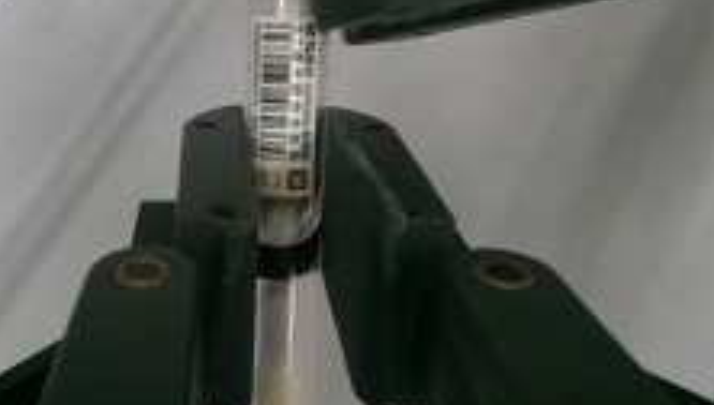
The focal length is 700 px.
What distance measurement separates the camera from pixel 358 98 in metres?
0.17

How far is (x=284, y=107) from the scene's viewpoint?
9.7cm

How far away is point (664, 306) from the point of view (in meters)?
0.18

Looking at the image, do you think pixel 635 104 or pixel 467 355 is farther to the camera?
pixel 635 104

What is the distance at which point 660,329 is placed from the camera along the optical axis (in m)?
0.18

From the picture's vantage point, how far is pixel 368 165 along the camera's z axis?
0.09m

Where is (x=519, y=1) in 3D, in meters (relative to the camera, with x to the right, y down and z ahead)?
(0.022, -0.028, 0.100)

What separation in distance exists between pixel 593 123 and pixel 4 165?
14.4 cm

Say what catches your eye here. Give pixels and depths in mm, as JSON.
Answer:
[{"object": "pen", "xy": [287, 98], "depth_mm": 97}]

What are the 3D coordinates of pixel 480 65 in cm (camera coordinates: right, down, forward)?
(3.0, -3.5, 18.1)

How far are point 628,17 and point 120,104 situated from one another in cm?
13.4

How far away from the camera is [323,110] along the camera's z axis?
10.1cm

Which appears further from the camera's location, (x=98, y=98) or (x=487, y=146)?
(x=487, y=146)

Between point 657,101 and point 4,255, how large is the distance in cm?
16.5

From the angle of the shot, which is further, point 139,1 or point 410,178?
point 139,1

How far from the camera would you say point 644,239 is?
0.612ft

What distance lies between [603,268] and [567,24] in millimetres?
63

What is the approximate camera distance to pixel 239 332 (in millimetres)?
83
